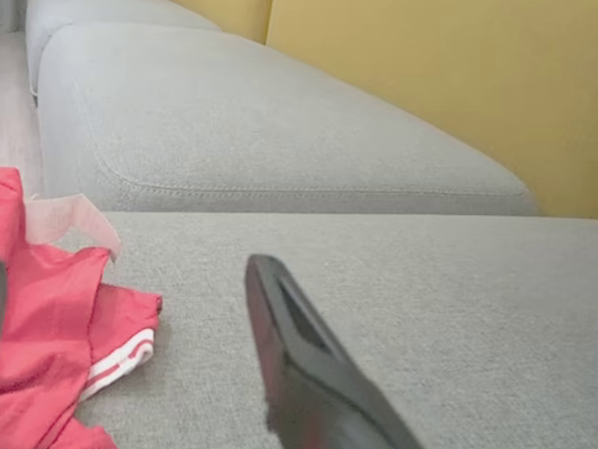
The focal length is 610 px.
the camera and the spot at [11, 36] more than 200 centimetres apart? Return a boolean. true
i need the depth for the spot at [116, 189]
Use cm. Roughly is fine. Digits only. 62
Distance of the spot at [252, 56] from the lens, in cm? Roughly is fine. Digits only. 125
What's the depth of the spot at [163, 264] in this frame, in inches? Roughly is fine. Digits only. 14
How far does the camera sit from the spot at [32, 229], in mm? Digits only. 284
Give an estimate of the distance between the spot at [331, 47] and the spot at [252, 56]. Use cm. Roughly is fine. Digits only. 22
